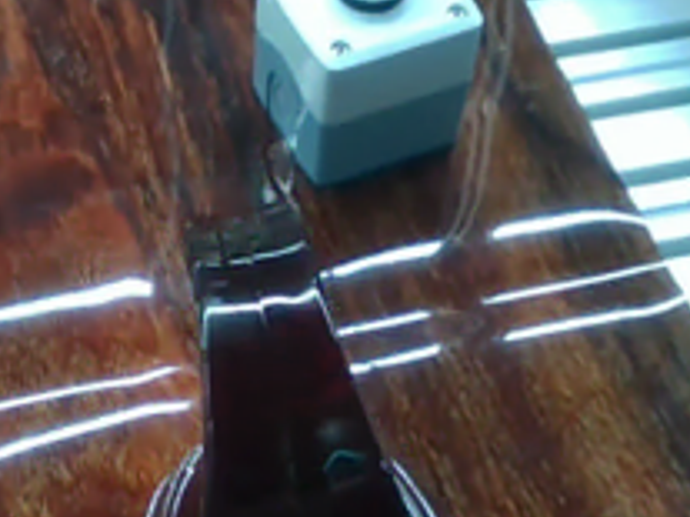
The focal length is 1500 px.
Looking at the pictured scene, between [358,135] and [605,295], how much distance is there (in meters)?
0.121

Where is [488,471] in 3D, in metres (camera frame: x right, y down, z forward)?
(0.054, 0.081, 0.575)

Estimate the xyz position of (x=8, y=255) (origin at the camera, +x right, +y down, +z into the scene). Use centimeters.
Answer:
(-13.9, -0.2, 61.5)

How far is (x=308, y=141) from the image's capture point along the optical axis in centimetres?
63.7

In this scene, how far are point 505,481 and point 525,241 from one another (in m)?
0.117

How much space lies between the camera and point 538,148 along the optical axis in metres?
0.678

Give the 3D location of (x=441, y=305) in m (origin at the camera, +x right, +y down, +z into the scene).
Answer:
(0.039, 0.019, 0.621)

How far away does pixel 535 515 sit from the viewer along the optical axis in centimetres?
56.7

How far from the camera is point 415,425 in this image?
1.918 feet

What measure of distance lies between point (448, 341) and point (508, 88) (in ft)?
0.475

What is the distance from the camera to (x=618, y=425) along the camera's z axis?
0.594 m

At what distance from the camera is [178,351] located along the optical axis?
594 millimetres

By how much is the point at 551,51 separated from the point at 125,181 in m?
0.212

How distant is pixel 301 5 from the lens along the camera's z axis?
24.11 inches

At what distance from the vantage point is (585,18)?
730mm

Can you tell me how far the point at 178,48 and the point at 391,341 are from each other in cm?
18.4

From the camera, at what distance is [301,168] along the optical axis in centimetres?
65.7
